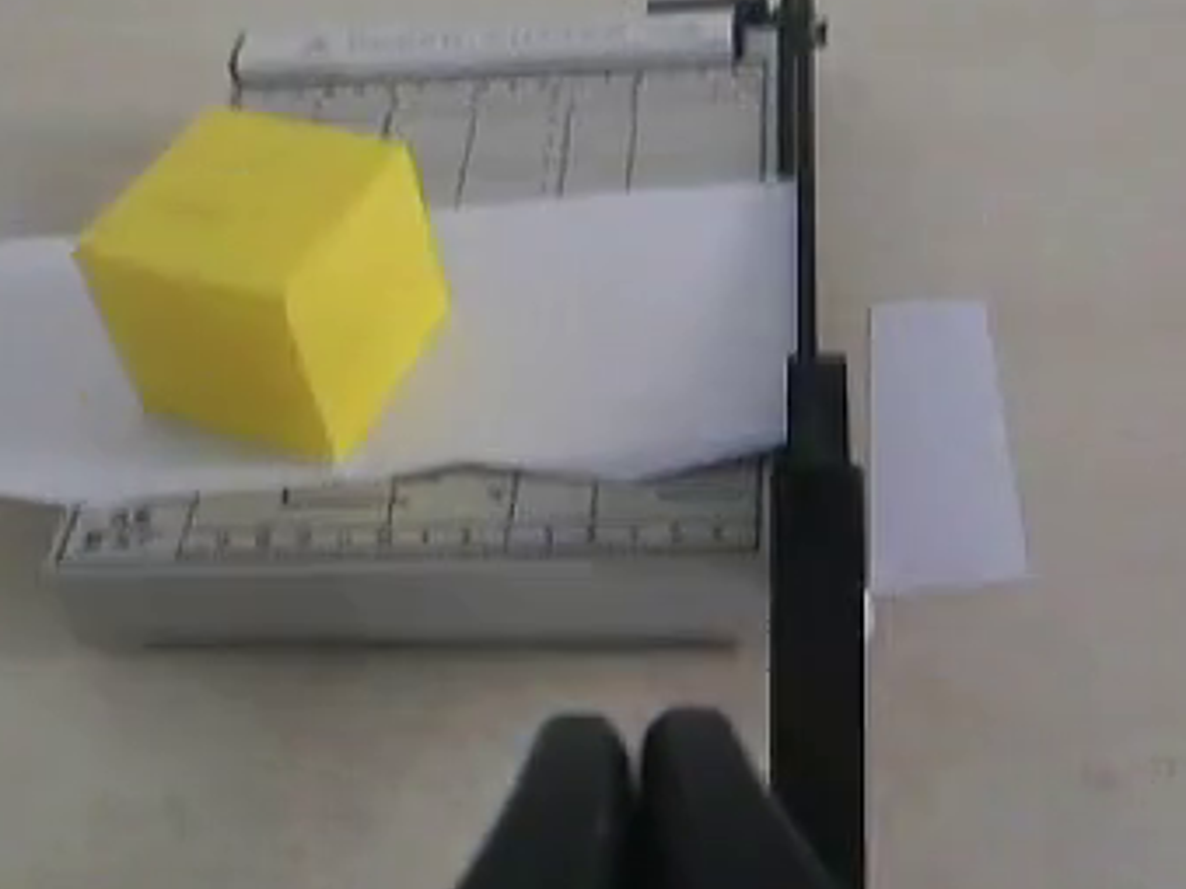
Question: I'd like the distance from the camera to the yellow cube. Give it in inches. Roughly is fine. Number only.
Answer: 16

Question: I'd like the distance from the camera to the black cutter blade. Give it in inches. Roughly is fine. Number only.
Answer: 14

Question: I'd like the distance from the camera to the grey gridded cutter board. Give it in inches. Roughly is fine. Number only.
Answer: 16

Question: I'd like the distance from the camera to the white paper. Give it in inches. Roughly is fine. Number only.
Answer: 18

